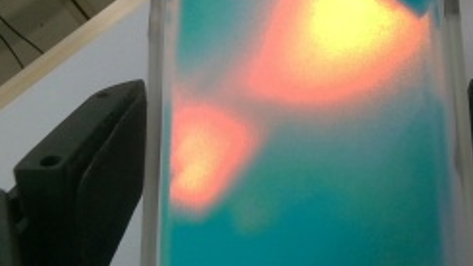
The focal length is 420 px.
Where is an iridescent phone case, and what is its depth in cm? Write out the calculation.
Location: (302, 207)
Opposite edges: (151, 79), (450, 79)
Size in pixels = 450 - 151 = 299 px
Real size ≈ 6.4 cm
Depth = focal length × real size / size in pixels = 420 × 6.4 / 299 = 9.0 cm
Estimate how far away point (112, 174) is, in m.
0.077
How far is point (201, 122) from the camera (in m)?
0.088
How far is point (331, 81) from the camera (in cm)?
8.9
